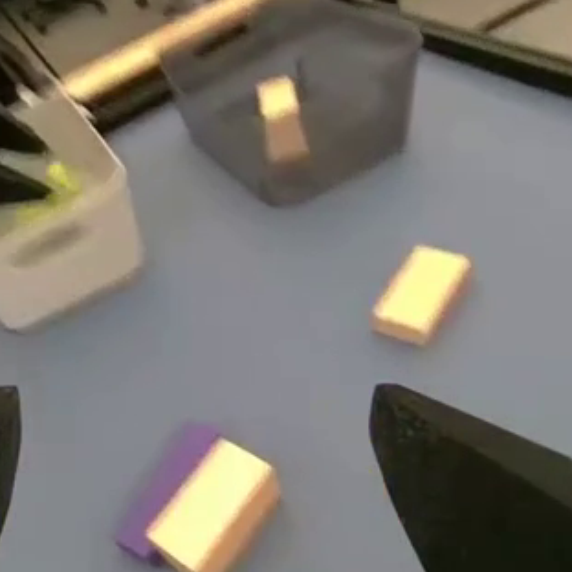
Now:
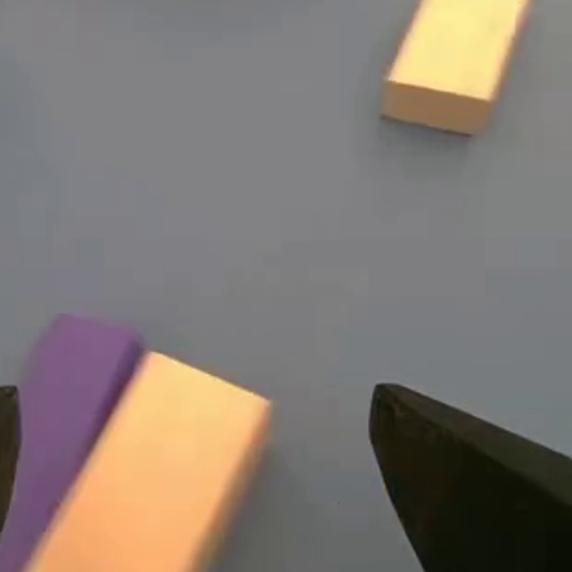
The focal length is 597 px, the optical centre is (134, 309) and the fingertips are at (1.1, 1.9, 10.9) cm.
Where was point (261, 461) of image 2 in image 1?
[273, 504]
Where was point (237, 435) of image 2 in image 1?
[254, 479]
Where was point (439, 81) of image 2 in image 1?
[397, 318]
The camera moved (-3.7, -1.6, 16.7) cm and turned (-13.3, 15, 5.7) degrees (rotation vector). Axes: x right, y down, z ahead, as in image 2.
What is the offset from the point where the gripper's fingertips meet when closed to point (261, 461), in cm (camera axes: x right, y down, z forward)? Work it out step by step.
Match in image 1: (273, 504)
Lens distortion: small
With the camera's turn undone = (273, 504) rotated by (13.3, -15, -5.7) degrees = (122, 349)
Parallax in x = 122 - 261 = -139 px
Pixels from centre = 122 - 134 = -12 px
Depth = (focal length * move right - pixels from centre * move ahead) / parallax = (597 * (-3.7) - (-12) * 16.7) / (-139) = (-2208.9 - (-200.4)) / (-139) = -2008.5 / (-139) = 14.4 cm
Right of the camera = (x - centre x) * depth / focal length = (261 - 134) * 14.4 / 597 = 3.1 cm
Down from the camera = (y - centre y) * depth / focal length = (461 - 309) * 14.4 / 597 = 3.7 cm
From the fingertips = (right, down, depth) - fingertips = (3.1, 3.7, 14.4) - (1.1, 1.9, 10.9) = (2.0, 1.8, 3.5) cm
If I closed now, would that point be between the fingertips? no
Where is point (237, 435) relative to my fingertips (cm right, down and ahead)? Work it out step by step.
Match in image 1: (254, 479)
Lens distortion: small
With the camera's turn undone = (254, 479) rotated by (13.3, -15, -5.7) degrees = (103, 329)
Parallax in x = 103 - 237 = -134 px
Pixels from centre = 103 - 134 = -31 px
Depth = (focal length * move right - pixels from centre * move ahead) / parallax = (597 * (-3.7) - (-31) * 16.7) / (-134) = (-2208.9 - (-517.7)) / (-134) = -1691.2 / (-134) = 12.6 cm
Right of the camera = (x - centre x) * depth / focal length = (237 - 134) * 12.6 / 597 = 2.2 cm
Down from the camera = (y - centre y) * depth / focal length = (435 - 309) * 12.6 / 597 = 2.7 cm
From the fingertips = (right, down, depth) - fingertips = (2.2, 2.7, 12.6) - (1.1, 1.9, 10.9) = (1.1, 0.8, 1.7) cm
If I closed now, would that point be between the fingertips? maybe
